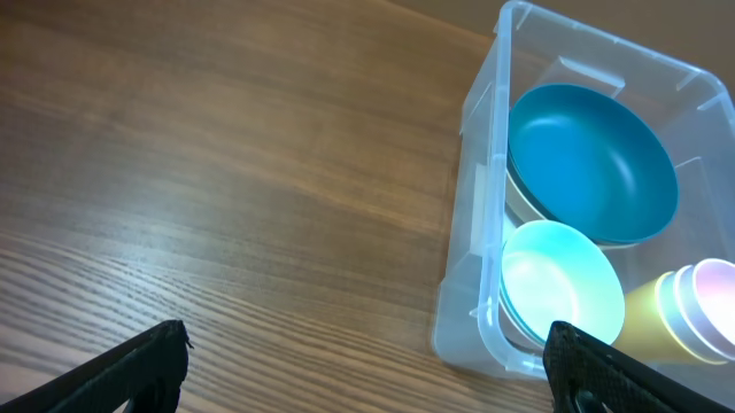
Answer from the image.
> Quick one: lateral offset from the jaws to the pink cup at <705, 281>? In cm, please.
Right: 26.6 cm.
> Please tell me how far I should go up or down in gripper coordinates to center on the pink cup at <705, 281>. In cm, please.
Down: 10.8 cm.
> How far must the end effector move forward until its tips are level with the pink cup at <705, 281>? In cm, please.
16.5 cm.
